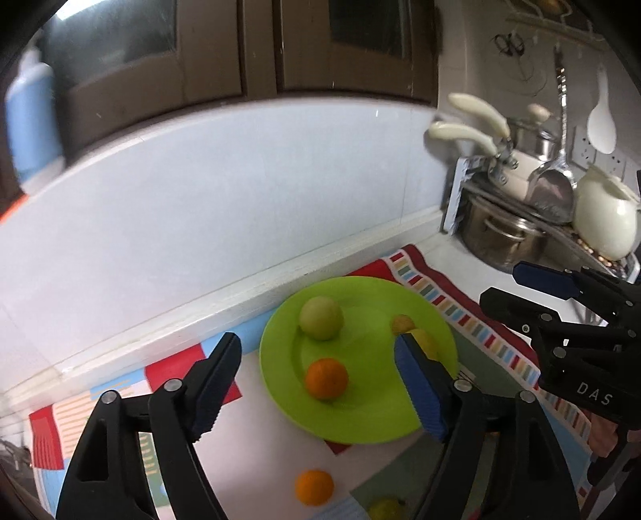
Question: Along the viewing direction, how far away is the pale green round fruit seen at (321, 318)?
Answer: 26.0 centimetres

Question: So how far away from us is the colourful patchwork cloth mat seen at (473, 316) in this picture?
Answer: 29.6 centimetres

Question: Depth of the round lime-green plate seen at (373, 420) from the viewer?
Answer: 19.4 centimetres

Question: Would you say the small brownish-yellow fruit seen at (403, 323) lies more than 20 centimetres from where the camera is? True or false?
Answer: true

